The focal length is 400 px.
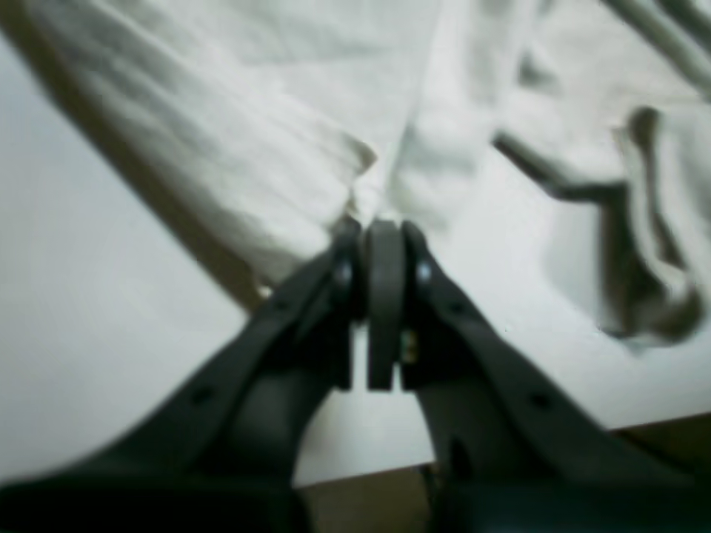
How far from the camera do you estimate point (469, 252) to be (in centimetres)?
18.0

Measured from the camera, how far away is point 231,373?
68 mm

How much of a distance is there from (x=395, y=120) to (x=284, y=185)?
4.9 centimetres

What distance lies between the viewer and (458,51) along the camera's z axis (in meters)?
0.161

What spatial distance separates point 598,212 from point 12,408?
0.834 ft

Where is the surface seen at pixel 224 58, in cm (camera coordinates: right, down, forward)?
(-4.3, -6.9, 13.7)

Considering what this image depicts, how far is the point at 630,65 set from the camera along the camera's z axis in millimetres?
191

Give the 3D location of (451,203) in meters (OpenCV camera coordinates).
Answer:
(0.039, -0.025, 0.160)

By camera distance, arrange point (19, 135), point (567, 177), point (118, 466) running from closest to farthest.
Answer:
point (118, 466), point (19, 135), point (567, 177)

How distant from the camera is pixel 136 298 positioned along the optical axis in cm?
14.2

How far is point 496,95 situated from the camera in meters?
0.165

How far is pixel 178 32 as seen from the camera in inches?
5.09

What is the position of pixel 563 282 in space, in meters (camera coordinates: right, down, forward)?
(0.105, 0.008, 0.198)

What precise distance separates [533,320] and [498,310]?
0.022 m

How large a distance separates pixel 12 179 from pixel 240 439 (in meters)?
0.119

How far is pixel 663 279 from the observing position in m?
0.190

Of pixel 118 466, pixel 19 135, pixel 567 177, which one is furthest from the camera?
pixel 567 177

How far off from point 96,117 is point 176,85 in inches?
1.19

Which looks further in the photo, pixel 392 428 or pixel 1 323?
pixel 392 428

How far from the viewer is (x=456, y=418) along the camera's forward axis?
7.9 cm

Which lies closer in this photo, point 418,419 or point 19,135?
point 19,135

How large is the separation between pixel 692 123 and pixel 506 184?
102mm

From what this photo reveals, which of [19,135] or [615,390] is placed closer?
[19,135]
